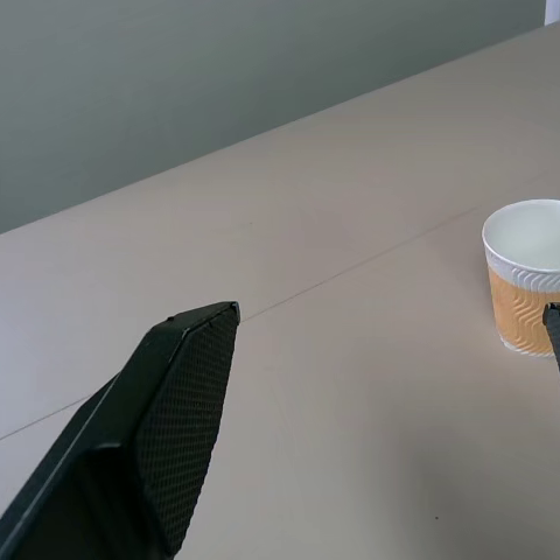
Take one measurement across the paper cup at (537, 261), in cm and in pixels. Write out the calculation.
Real size: about 9.5 cm
Edge pixels: (508, 347), (558, 201)
Apparent size = sqrt((558 - 508)^2 + (347 - 201)^2) = 154 px
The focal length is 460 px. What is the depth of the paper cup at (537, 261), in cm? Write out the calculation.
Distance = focal length * real size / apparent size = 460 * 9.5 / 154 = 28.4 cm
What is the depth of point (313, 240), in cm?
44.7
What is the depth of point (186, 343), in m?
0.074
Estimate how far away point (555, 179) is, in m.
0.432
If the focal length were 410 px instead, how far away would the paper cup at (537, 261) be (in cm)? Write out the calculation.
Distance = focal length * real size / apparent size = 410 * 9.5 / 154 = 25.3 cm
